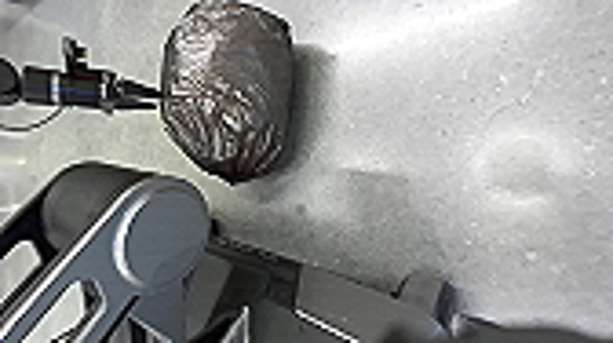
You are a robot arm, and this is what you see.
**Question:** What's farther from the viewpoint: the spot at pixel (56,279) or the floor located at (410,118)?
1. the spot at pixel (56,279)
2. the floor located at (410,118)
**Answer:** 2. the floor located at (410,118)

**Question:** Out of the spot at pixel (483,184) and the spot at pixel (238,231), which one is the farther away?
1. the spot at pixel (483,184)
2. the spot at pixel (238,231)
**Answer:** 2. the spot at pixel (238,231)

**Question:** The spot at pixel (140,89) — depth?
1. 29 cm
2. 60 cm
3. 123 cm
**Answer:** 2. 60 cm

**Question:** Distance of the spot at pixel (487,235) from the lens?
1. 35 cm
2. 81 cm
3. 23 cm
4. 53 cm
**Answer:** 4. 53 cm

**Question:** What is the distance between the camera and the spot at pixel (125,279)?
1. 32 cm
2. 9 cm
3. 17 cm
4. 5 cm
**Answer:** 1. 32 cm

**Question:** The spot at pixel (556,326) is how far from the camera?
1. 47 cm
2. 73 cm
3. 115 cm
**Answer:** 1. 47 cm

